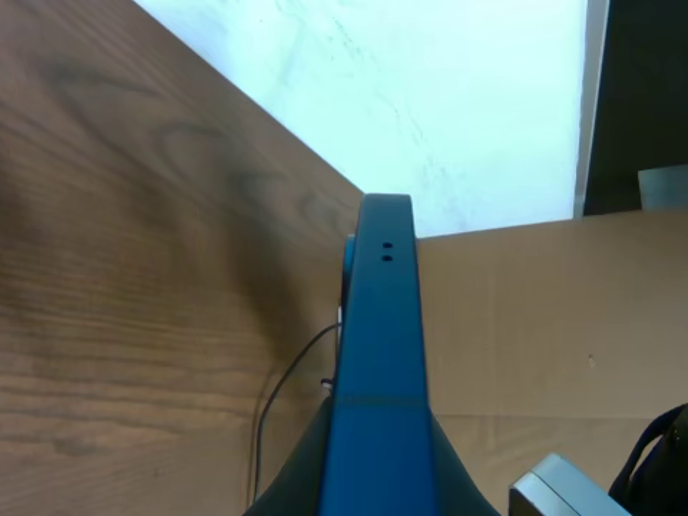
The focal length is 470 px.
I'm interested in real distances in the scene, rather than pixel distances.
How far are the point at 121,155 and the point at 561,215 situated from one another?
859 millimetres

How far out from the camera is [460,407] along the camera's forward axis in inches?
39.51

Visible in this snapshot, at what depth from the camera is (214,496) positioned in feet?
1.400

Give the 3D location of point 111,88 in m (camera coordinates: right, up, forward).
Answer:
(-0.177, 0.130, 0.367)

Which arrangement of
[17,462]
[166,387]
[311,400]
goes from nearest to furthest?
[17,462], [166,387], [311,400]

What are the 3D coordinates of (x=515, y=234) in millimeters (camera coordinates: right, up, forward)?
(384, 53, 1016)

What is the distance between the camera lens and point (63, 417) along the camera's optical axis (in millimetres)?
312

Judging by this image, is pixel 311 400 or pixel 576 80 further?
pixel 311 400

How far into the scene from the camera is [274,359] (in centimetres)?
53.4

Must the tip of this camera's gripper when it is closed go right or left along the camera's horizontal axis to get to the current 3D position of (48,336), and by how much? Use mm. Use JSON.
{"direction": "left", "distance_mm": 193}

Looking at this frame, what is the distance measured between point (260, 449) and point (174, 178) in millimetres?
286

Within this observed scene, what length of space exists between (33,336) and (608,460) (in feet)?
3.137

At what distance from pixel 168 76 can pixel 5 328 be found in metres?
0.248

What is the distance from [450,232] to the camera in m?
1.070

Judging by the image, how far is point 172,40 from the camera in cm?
43.0

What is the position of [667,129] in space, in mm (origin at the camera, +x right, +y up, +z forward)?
(546, 217, 740)

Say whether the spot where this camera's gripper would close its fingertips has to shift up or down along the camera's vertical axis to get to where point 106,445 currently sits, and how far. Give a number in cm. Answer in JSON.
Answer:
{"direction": "down", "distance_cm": 9.7}

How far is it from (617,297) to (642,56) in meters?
0.503

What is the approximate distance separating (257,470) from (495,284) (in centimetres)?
70.2

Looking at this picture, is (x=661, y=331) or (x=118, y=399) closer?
(x=118, y=399)

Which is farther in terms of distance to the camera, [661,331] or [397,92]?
[661,331]

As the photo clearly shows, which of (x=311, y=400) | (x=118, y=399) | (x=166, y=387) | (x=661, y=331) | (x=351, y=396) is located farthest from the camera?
(x=661, y=331)

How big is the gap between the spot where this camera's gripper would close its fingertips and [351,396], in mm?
26

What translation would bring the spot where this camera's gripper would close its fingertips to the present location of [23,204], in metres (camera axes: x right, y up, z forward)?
(-0.204, 0.067, 0.206)

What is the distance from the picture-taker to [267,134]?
0.560 meters

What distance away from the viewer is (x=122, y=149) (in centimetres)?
37.2

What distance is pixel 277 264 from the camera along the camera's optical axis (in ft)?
1.831
